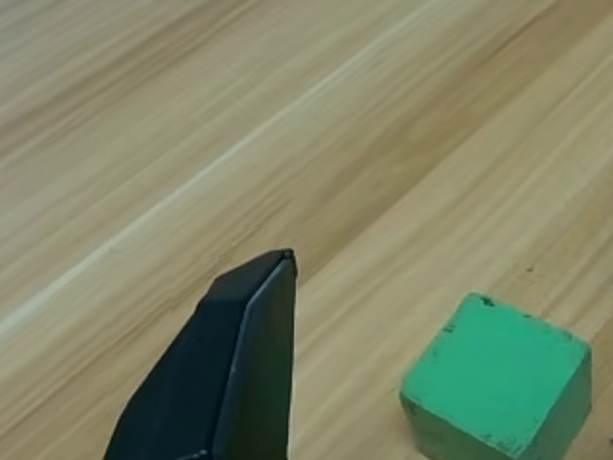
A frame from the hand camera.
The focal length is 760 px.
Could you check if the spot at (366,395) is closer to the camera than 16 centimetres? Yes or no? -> no
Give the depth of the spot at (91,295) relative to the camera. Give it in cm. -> 30.1 centimetres
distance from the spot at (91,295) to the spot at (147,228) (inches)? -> 1.4 inches
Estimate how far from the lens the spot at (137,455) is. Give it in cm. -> 8.1 centimetres
